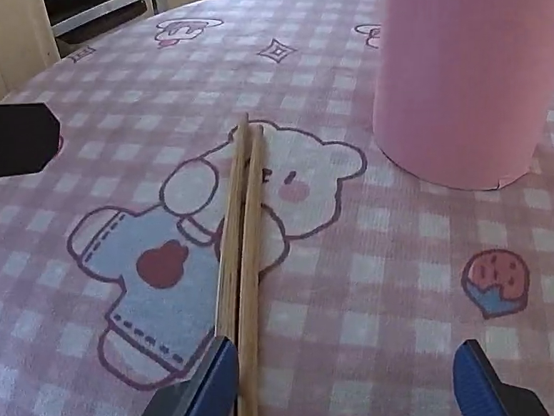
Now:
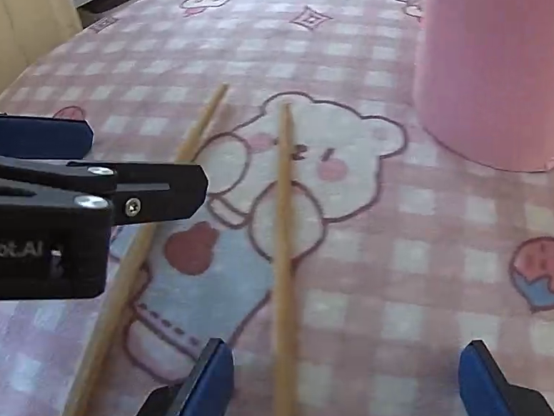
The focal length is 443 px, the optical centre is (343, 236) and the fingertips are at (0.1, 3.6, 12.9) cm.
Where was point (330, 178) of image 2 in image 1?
[292, 199]
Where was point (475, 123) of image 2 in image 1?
[429, 145]
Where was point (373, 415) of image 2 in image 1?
out of view
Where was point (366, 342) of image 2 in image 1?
[326, 348]
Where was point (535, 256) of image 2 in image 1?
[487, 267]
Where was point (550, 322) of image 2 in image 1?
[502, 327]
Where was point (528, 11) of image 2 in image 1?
[476, 38]
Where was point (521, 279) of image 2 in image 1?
[474, 288]
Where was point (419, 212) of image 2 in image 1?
[376, 229]
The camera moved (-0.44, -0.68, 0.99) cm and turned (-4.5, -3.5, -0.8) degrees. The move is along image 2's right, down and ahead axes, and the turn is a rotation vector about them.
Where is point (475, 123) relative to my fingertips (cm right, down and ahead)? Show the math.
Match in image 1: (429, 145)
Lens distortion: too large to triangulate
Depth by eye ≈ 15.9 cm
Right of the camera ≈ 5.0 cm
Down from the camera ≈ -4.3 cm
From the fingertips = (right, down, depth) - fingertips = (5.0, -4.3, 15.9) - (0.1, 3.6, 12.9) = (4.9, -7.9, 3.0) cm
Between the fingers? no
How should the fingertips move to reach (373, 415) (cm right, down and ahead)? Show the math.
Match in image 1: out of view, so can't triangulate
Depth by eye ≈ 11.4 cm
Right of the camera ≈ 0.8 cm
Down from the camera ≈ 4.9 cm
From the fingertips = (right, down, depth) - fingertips = (0.8, 4.9, 11.4) - (0.1, 3.6, 12.9) = (0.7, 1.3, -1.5) cm
Between the fingers? yes
